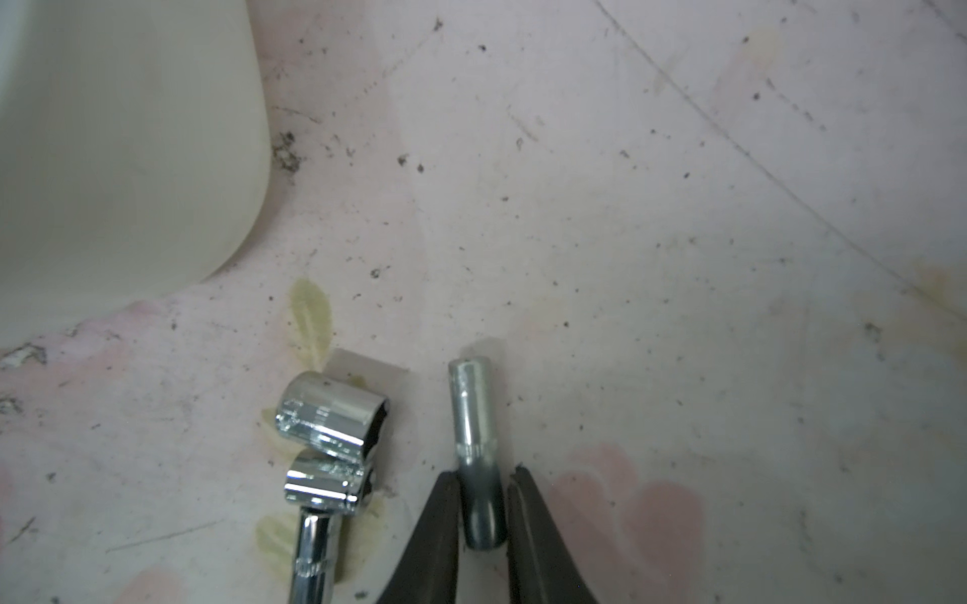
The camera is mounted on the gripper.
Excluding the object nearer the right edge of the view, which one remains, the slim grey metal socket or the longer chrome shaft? The longer chrome shaft
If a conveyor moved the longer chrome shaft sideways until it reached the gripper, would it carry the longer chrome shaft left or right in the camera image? Right
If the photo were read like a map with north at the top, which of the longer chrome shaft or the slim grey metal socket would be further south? The longer chrome shaft
